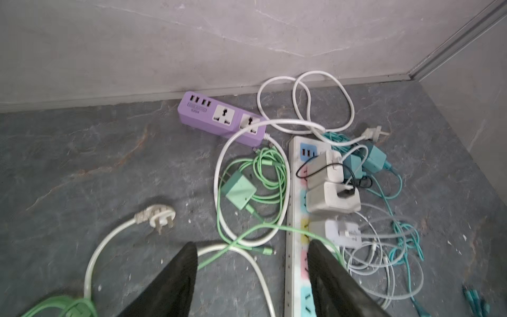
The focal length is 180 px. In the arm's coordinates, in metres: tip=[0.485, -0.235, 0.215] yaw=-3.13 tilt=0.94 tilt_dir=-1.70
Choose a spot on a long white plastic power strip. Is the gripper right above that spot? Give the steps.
Long white plastic power strip: pixel (305, 148)
Where the gripper would land: (227, 247)
Offset right in the picture ≈ 0.136 m
Offset up in the picture ≈ 0.154 m
Picture right, in the arm's axes = (cos(yaw), sin(yaw)) = (cos(-3.13), sin(-3.13)) = (-1.000, -0.012)
Picture up, in the arm's axes = (-sin(yaw), cos(yaw)) = (0.012, -1.000)
Move = offset right × picture right + offset up × picture up = 0.136 × (-1.000, -0.012) + 0.154 × (0.012, -1.000) = (-0.134, -0.156) m
New position = tip + move = (0.485, -0.235) + (-0.134, -0.156) = (0.351, -0.391) m
Distance to move = √((-0.134)² + (-0.156)²) = 0.206 m
Lined up (within 0.02 m)? 0.206 ≥ 0.02, so no
